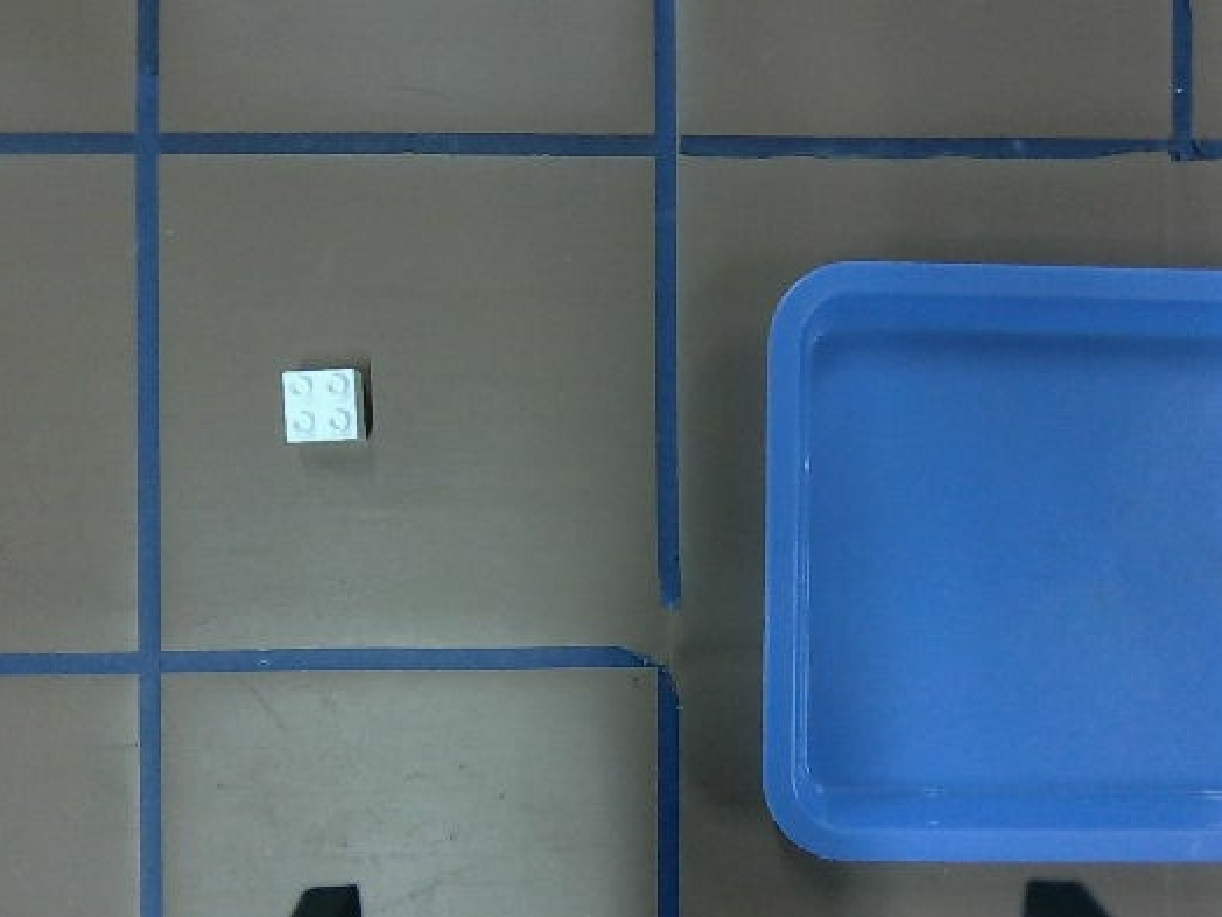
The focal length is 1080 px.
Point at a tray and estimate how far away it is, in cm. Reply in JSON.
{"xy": [1062, 526], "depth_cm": 51.0}
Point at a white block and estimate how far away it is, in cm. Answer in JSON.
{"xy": [320, 400], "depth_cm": 49.0}
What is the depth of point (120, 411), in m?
0.500
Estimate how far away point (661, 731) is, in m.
0.507
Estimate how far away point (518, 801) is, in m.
0.505
